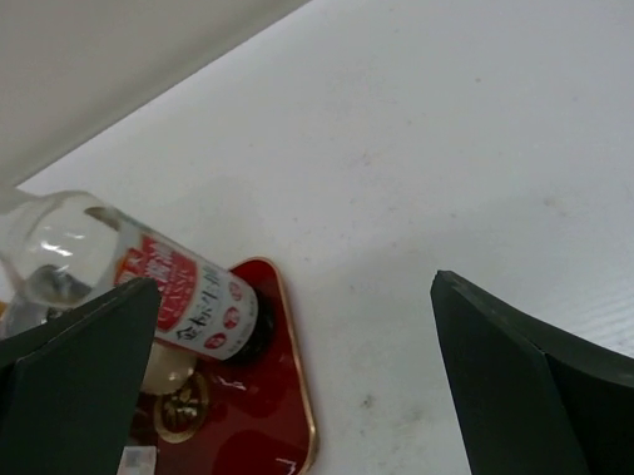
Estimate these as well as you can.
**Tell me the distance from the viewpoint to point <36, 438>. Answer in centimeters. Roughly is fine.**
8 centimeters

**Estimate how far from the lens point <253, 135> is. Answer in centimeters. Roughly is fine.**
48 centimeters

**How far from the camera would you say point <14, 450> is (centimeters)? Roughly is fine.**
8 centimeters

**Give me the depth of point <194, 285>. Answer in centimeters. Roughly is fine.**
30 centimeters

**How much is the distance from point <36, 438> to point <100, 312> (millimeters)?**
31 millimeters

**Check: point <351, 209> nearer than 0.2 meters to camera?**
no

